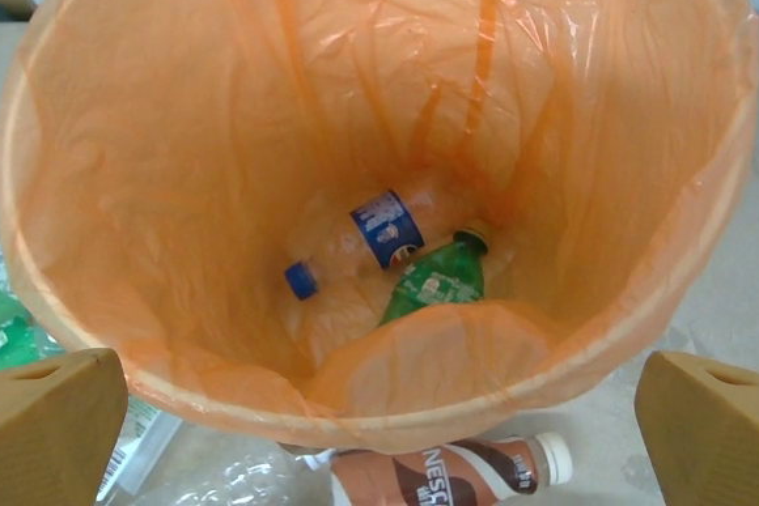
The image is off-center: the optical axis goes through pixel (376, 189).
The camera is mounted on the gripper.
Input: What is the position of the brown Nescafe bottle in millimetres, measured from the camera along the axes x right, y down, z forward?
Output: (62, 184, 332)
